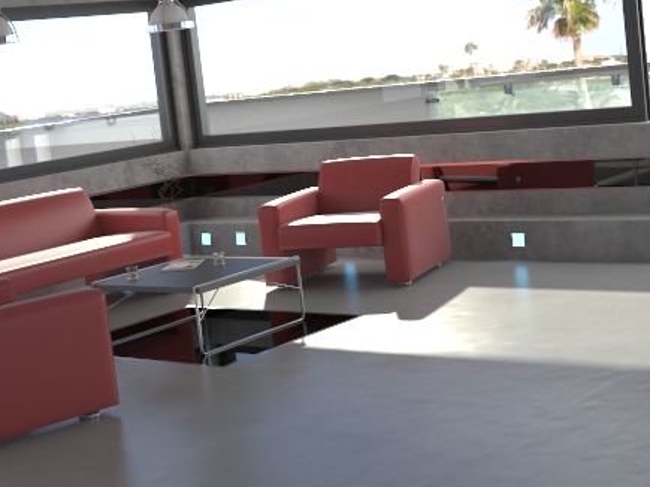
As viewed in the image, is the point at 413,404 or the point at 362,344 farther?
the point at 362,344

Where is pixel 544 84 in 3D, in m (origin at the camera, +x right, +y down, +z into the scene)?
(1.74, -1.27, 10.63)

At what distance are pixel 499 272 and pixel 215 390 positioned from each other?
10.8 ft

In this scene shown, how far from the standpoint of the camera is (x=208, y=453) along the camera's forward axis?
611cm

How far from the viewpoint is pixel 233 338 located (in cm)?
857

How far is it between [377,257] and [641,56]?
8.93 ft

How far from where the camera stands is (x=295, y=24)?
39.5 feet

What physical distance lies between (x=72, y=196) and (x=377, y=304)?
2.98 m

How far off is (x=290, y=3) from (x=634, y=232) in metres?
4.00

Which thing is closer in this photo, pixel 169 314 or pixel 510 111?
pixel 169 314

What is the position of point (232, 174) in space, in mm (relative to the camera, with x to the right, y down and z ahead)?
(-885, -663, 12585)

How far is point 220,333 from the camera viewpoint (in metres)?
8.76

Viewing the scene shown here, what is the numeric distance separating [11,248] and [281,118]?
324 centimetres

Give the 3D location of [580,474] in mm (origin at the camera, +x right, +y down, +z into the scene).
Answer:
(1001, 906, 5336)

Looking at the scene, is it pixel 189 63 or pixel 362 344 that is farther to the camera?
pixel 189 63

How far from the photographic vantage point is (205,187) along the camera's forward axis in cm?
1283

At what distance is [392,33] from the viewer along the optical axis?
11421 millimetres

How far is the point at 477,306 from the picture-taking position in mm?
8755

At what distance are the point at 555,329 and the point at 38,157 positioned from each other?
5.54 metres

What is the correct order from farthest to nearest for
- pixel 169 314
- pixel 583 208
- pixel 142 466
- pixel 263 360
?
pixel 583 208
pixel 169 314
pixel 263 360
pixel 142 466

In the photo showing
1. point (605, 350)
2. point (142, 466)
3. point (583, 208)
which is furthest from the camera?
point (583, 208)

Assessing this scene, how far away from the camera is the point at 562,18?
10.4m

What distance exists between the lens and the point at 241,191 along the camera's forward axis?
12.6 m
